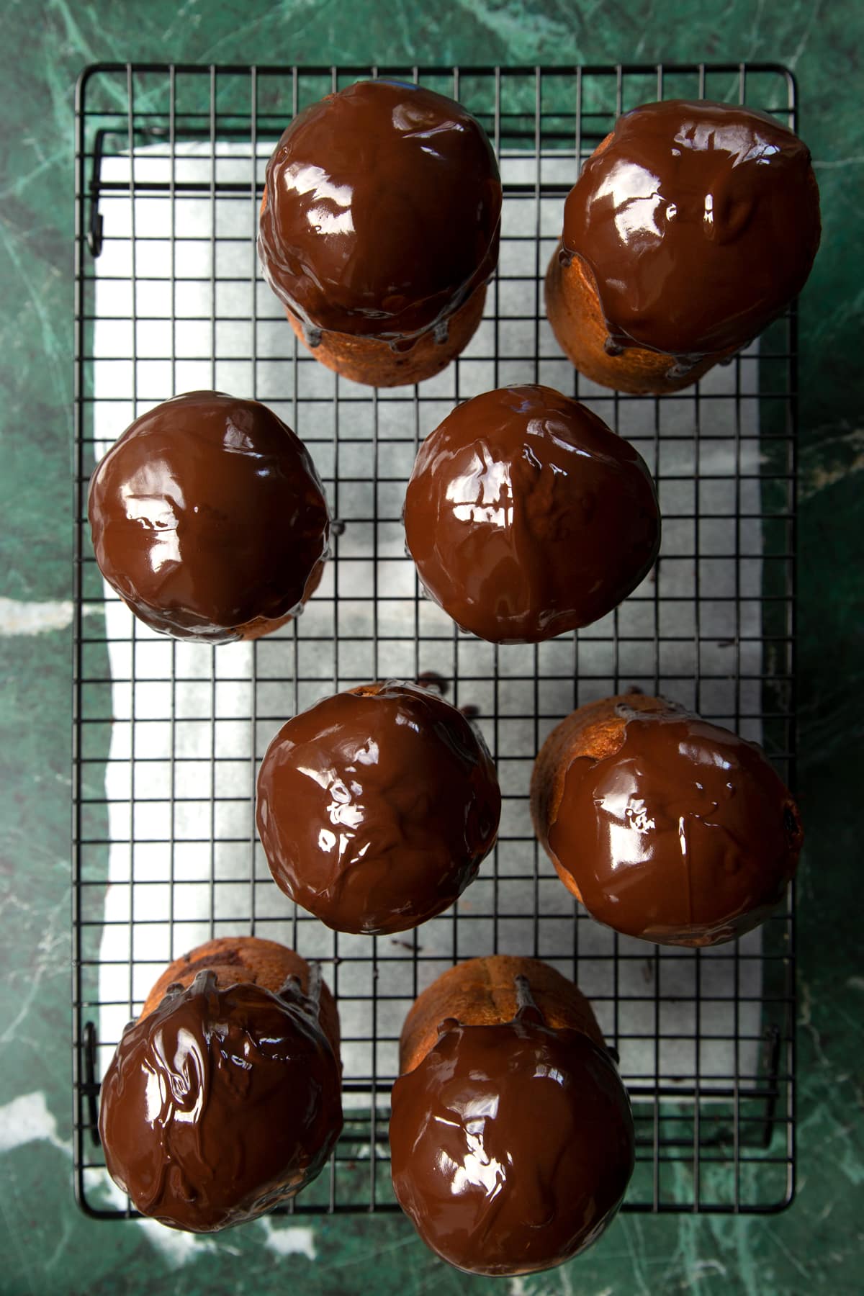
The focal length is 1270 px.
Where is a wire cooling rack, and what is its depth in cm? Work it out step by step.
Location: (384, 625)
Endpoints: (275, 73), (625, 1208)
Size in pixels = sqrt((625 - 275)**2 + (1208 - 73)**2) = 1188 px
Physical size ~ 44.9 cm
Depth = focal length * physical size / size in pixels = 1270 * 44.9 / 1188 = 48.0 cm
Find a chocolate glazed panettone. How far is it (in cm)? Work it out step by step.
Location: (507, 1119)
Endpoints: (496, 955), (520, 1271)
Size in pixels = sqrt((520 - 496)**2 + (1271 - 955)**2) = 317 px
Physical size ~ 9.4 cm
Depth = focal length * physical size / size in pixels = 1270 * 9.4 / 317 = 37.7 cm
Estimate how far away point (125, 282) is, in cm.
47.6
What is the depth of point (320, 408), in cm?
48.1
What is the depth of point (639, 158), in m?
0.37
